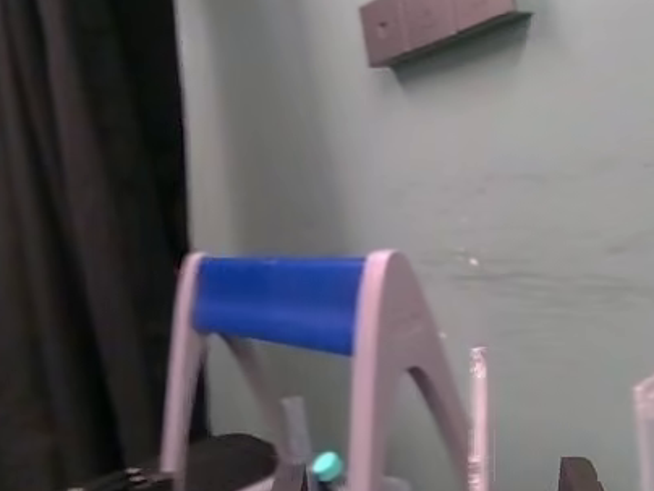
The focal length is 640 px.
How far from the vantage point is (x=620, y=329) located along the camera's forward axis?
0.691 metres

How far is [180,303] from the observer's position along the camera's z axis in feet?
2.123

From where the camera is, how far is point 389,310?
42.0 cm

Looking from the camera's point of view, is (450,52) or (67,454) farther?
(67,454)

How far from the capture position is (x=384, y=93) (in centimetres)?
95.5

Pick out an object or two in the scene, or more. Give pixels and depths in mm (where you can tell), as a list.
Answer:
- dark curtain (18,151): 1083 mm
- thermometer (481,459)

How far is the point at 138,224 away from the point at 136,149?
12.0 cm

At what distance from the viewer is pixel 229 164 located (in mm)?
1390

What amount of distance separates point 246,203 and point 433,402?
959mm

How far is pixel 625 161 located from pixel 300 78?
2.058 ft

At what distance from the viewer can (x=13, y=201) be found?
1.143m

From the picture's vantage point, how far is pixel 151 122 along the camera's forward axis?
4.180ft

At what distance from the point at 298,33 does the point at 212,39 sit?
1.036 feet

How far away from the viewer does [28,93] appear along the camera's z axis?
105.8 centimetres

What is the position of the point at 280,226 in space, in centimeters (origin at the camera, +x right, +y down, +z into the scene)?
(-8.7, -3.8, 126.6)

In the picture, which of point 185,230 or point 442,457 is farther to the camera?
point 185,230

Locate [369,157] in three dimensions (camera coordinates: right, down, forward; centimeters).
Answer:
(6.9, -13.8, 100.9)

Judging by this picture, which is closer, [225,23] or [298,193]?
[298,193]
